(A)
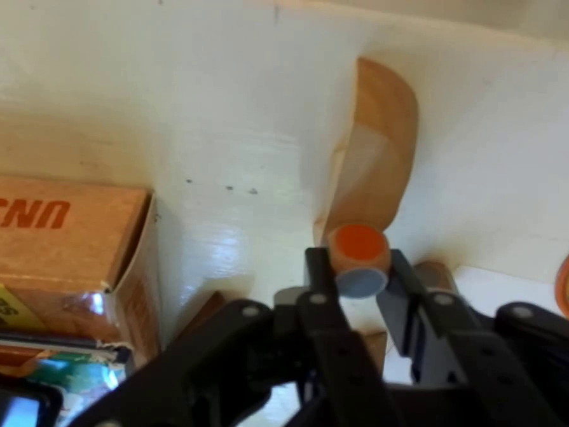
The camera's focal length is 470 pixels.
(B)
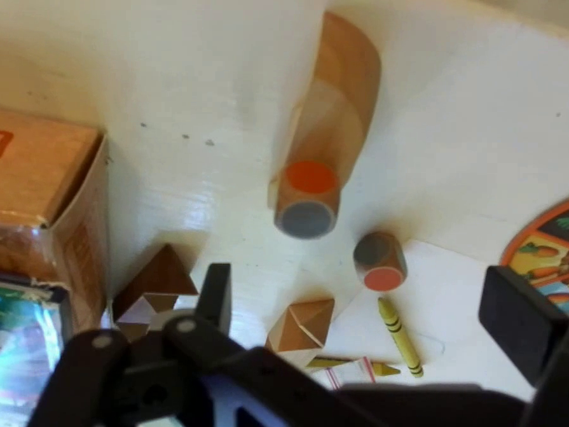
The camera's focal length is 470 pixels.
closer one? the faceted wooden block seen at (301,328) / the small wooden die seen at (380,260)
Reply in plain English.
Comparing the faceted wooden block seen at (301,328) with the small wooden die seen at (380,260), the nearer to the camera is the small wooden die.

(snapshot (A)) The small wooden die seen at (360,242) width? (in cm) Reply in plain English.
Measured across, the small wooden die seen at (360,242) comes to 1.9 centimeters.

